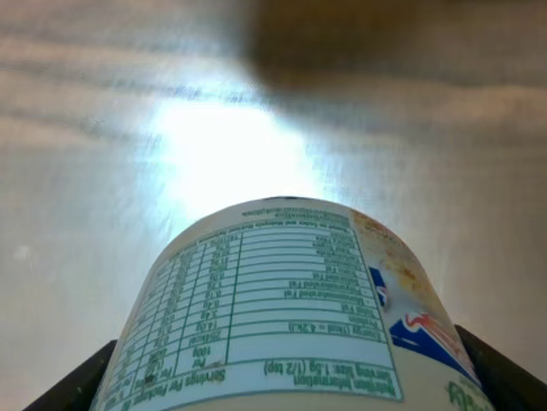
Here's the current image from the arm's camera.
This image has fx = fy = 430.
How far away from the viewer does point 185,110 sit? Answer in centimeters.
15.0 centimeters
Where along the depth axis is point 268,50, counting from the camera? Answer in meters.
0.137 meters
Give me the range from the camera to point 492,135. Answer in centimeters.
14.9 centimeters
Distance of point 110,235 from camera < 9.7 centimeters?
nope
